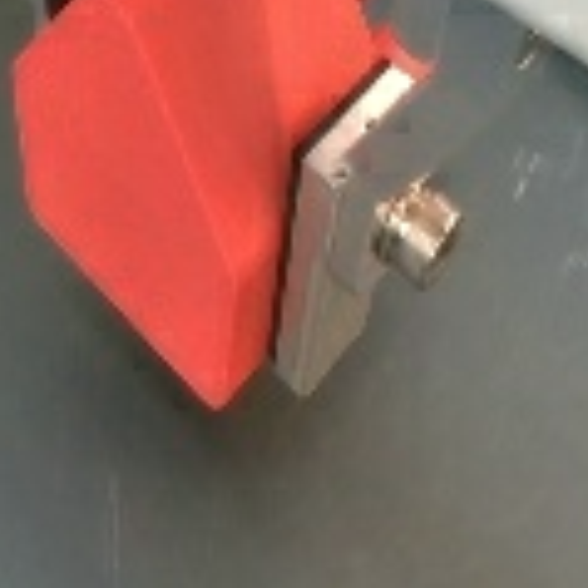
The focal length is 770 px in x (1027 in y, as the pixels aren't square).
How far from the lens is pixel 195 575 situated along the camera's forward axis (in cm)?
14.4

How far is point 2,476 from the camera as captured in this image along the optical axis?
14.6cm

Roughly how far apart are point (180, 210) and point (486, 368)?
0.09m

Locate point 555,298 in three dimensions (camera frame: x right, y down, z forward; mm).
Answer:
(61, 1, 197)

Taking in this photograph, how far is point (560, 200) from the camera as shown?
0.22 m

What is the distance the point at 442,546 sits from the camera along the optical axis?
0.515 feet

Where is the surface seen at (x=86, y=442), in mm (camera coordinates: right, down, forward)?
(-43, 23, 154)

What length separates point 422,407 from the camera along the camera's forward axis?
0.17m

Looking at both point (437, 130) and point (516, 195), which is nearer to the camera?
point (437, 130)

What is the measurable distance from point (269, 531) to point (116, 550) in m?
0.03

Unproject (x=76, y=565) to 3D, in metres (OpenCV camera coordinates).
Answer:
(-0.041, 0.039, 0.140)

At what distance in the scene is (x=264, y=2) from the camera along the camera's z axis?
0.390 ft

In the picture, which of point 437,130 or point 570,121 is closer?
point 437,130

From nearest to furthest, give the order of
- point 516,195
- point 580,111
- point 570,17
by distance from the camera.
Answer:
point 570,17
point 516,195
point 580,111

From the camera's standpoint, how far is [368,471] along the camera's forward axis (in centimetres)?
16.3

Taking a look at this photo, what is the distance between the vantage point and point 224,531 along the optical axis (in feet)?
0.49

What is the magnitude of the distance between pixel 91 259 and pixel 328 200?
0.162ft

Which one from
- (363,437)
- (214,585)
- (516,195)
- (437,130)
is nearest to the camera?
(437,130)

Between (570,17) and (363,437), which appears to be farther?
(363,437)

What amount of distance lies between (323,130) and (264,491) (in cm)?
6.3

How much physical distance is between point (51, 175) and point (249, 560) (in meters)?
0.07

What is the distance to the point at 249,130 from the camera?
0.385ft

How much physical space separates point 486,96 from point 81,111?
6.0 cm
